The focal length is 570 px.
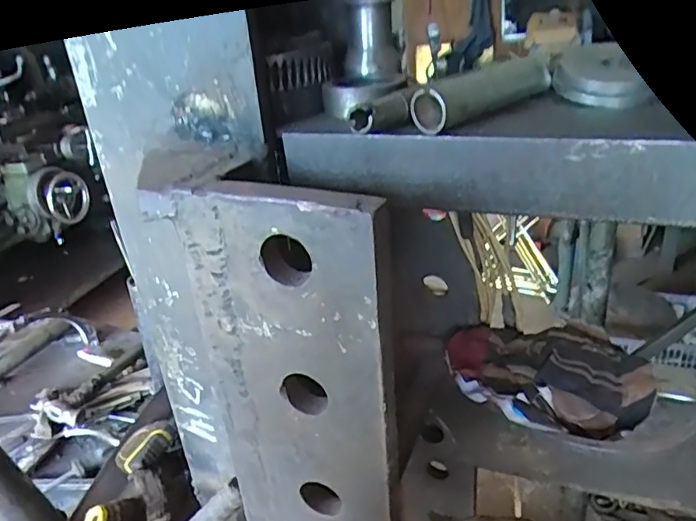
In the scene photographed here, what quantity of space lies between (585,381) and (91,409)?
25.58 inches

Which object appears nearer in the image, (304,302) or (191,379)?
(304,302)

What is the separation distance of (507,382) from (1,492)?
1.593ft

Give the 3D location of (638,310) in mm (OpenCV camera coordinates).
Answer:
(975, 168, 1911)

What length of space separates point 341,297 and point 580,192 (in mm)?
146

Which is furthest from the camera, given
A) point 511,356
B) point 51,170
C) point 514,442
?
point 51,170

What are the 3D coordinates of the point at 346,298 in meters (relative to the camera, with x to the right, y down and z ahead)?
(-0.001, 0.020, 0.306)

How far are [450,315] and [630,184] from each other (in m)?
0.371

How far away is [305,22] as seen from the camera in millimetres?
467

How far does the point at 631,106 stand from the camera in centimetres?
36.0

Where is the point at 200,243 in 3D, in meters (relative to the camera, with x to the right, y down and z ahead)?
(-0.086, -0.010, 0.332)

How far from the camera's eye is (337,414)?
0.355 meters

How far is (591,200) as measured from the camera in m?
0.316

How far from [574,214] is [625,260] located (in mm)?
2536

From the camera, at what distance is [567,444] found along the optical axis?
0.478 m

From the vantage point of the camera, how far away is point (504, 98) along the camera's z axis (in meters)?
0.362

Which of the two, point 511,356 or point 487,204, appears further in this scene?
point 511,356

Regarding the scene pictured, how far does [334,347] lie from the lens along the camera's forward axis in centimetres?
32.9

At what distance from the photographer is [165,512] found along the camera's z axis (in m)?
0.594

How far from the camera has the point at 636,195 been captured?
307 mm

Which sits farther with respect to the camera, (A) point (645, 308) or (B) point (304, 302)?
(A) point (645, 308)

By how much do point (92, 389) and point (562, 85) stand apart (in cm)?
71.6

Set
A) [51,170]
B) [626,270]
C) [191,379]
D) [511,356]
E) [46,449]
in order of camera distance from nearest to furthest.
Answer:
[191,379] → [511,356] → [46,449] → [51,170] → [626,270]
